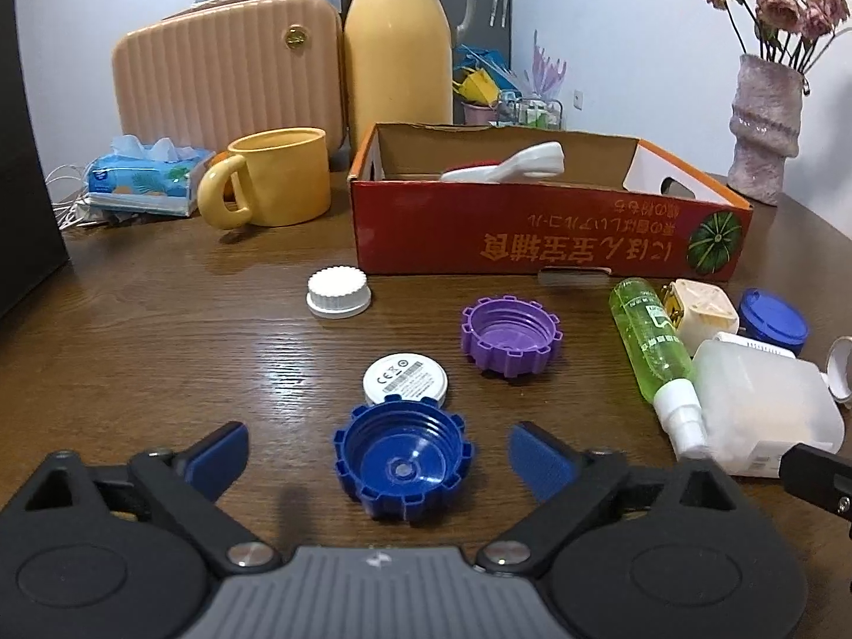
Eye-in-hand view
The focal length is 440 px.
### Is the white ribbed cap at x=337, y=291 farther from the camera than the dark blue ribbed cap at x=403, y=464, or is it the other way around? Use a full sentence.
Between the white ribbed cap at x=337, y=291 and the dark blue ribbed cap at x=403, y=464, the one lying at greater depth is the white ribbed cap.

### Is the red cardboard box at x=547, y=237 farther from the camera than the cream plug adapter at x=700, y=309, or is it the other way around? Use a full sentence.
Between the red cardboard box at x=547, y=237 and the cream plug adapter at x=700, y=309, the one lying at greater depth is the red cardboard box.

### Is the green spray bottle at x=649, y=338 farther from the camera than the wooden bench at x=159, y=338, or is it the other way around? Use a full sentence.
Between the green spray bottle at x=649, y=338 and the wooden bench at x=159, y=338, the one lying at greater depth is the wooden bench.

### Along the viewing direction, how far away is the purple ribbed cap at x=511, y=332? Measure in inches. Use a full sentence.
Relative to the camera, the purple ribbed cap at x=511, y=332 sits at a depth of 9.3 inches.

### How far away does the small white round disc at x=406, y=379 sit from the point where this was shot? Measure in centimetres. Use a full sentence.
The estimated depth of the small white round disc at x=406, y=379 from the camera is 21.1 centimetres.

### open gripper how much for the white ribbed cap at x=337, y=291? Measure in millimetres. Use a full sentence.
The real-world width of the white ribbed cap at x=337, y=291 is close to 40 millimetres.

